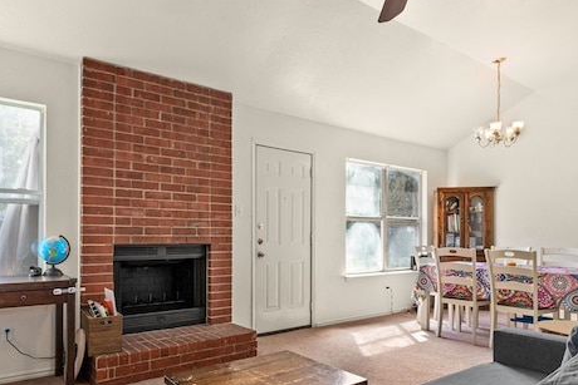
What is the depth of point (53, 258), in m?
2.865
